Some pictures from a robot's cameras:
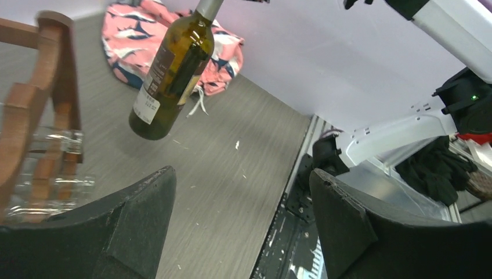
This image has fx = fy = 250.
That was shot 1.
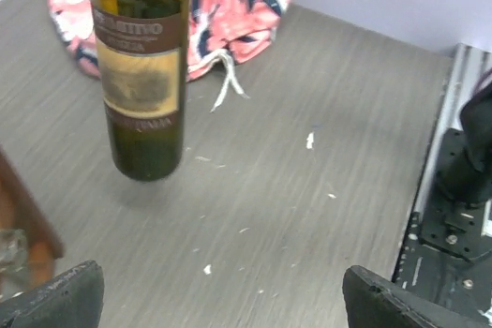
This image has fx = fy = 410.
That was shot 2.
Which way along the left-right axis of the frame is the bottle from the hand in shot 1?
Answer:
left
